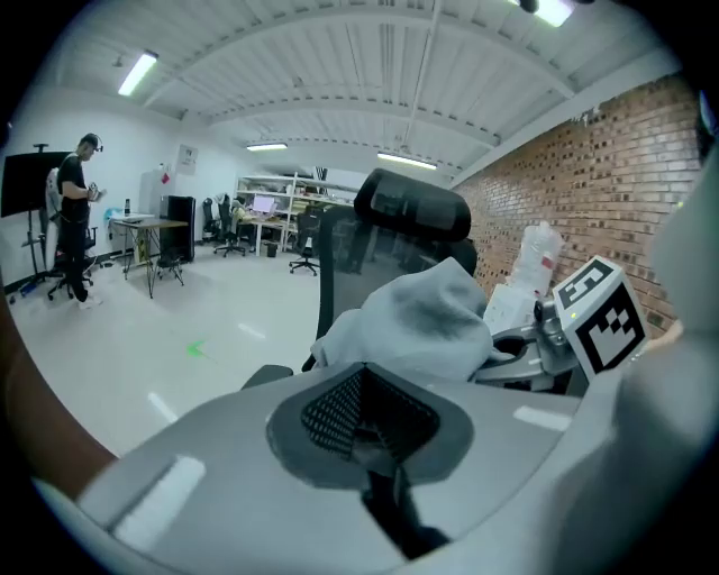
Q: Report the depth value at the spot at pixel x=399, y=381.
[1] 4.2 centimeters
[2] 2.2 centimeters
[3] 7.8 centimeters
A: 3
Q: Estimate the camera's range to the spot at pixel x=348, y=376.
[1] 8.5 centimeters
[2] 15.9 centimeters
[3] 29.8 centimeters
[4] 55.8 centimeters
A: 1
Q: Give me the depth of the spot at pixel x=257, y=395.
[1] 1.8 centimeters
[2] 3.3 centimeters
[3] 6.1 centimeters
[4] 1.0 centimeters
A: 3
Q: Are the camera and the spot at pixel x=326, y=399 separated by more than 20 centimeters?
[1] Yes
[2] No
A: 2
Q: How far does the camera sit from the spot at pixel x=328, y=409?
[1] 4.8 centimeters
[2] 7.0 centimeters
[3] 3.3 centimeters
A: 2
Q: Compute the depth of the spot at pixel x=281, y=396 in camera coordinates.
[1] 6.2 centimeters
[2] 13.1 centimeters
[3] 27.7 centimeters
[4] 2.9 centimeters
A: 1
